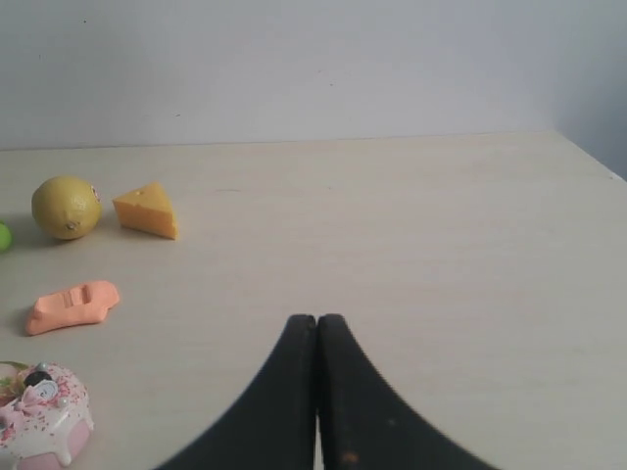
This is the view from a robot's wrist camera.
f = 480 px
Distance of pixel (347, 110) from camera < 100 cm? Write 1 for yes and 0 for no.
1
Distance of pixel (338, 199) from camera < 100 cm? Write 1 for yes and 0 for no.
1
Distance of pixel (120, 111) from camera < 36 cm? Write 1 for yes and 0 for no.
0
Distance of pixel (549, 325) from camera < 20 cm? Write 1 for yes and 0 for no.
0
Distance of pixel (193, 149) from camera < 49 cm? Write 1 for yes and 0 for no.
0
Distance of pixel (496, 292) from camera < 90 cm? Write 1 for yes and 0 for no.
1
